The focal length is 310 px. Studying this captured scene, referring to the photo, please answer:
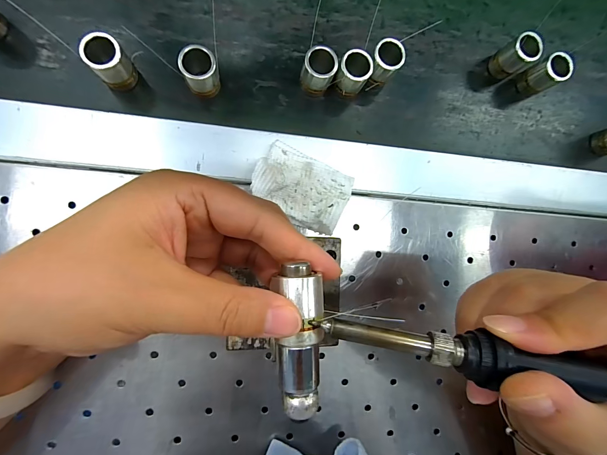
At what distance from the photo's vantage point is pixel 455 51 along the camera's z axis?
0.255 metres

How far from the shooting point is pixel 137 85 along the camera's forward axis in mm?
221

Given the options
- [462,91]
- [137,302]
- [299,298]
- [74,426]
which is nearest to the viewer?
[137,302]

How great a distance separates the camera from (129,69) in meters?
0.204

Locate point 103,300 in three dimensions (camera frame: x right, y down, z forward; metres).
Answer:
(-0.068, 0.025, 0.105)

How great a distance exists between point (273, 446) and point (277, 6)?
32.7 cm

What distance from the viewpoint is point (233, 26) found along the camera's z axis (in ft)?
0.751

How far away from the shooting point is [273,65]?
0.231 meters

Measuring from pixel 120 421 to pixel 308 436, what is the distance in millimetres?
132

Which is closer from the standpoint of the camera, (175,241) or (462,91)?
(175,241)

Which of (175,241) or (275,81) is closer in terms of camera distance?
(175,241)

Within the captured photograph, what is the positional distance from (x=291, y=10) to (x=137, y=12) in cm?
11.2

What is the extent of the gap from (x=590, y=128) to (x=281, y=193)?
288 mm

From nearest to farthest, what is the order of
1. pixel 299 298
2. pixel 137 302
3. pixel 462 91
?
pixel 137 302 < pixel 299 298 < pixel 462 91

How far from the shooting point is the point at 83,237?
11.2 cm

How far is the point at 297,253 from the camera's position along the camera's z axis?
14.3cm

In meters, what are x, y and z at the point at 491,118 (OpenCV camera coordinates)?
(0.159, -0.092, 0.258)

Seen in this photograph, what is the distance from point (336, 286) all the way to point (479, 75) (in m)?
0.217

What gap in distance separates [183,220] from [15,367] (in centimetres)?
9.2

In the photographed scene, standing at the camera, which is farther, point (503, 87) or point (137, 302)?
point (503, 87)

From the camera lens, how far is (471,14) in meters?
0.257

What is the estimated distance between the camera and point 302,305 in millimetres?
135

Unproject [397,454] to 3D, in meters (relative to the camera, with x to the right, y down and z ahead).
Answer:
(0.074, 0.178, 0.243)
